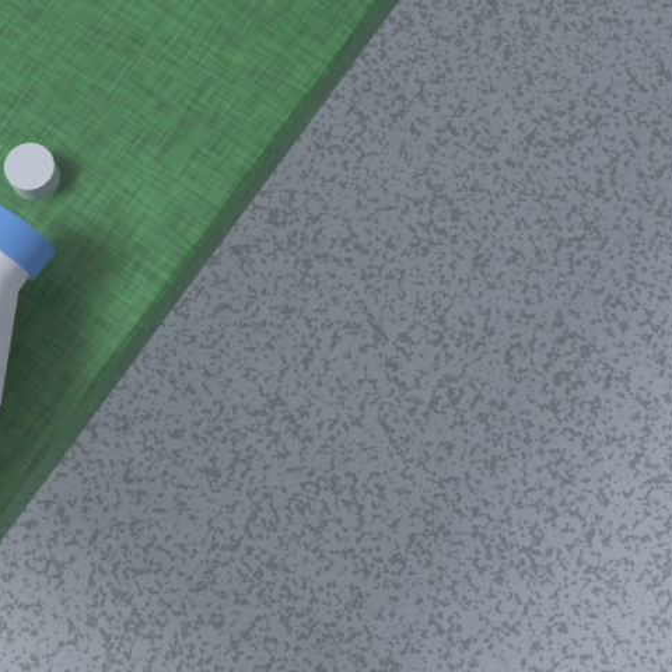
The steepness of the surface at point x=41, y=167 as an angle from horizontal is 0 degrees.
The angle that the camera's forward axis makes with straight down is 13 degrees.
